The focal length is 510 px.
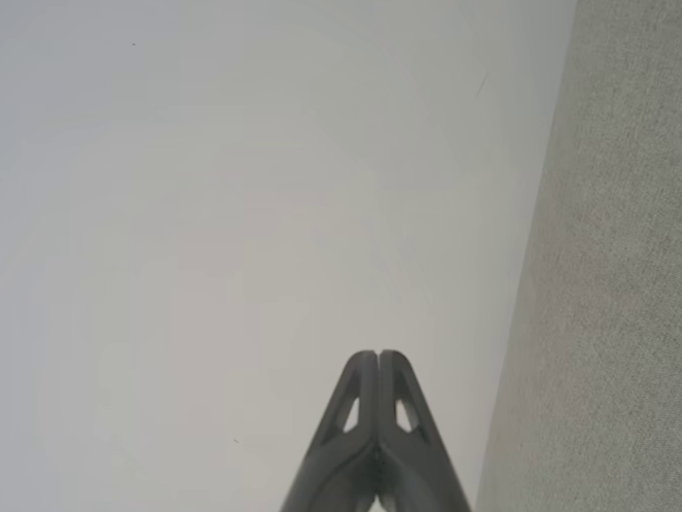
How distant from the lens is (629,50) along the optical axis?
0.23 metres

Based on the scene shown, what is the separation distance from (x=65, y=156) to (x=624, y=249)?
1.652 feet

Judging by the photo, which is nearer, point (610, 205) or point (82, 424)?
point (610, 205)

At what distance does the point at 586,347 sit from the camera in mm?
258

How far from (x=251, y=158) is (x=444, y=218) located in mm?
213

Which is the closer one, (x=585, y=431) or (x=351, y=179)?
(x=585, y=431)

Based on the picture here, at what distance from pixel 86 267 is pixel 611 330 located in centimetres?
51.7

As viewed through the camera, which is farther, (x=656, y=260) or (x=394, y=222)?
(x=394, y=222)

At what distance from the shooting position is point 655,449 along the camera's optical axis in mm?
195

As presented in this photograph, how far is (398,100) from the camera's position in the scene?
0.51 m

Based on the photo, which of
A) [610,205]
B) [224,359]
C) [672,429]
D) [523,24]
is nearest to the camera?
[672,429]

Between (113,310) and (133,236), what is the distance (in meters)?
0.09

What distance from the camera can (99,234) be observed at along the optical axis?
548mm

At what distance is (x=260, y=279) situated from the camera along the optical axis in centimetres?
57.1

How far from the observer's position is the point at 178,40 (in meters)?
0.48

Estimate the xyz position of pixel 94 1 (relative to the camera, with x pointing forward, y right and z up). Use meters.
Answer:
(0.468, -0.218, 0.225)

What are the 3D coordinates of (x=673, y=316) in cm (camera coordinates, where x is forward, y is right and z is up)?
(18.8, 12.8, -2.3)

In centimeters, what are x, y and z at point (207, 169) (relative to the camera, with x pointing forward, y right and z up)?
(52.8, -13.5, 8.6)

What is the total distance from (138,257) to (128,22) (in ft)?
0.75

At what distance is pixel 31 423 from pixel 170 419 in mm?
162

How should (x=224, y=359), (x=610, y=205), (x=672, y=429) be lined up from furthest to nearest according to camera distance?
1. (x=224, y=359)
2. (x=610, y=205)
3. (x=672, y=429)

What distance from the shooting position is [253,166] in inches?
20.76

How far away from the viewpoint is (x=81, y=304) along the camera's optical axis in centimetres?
57.5
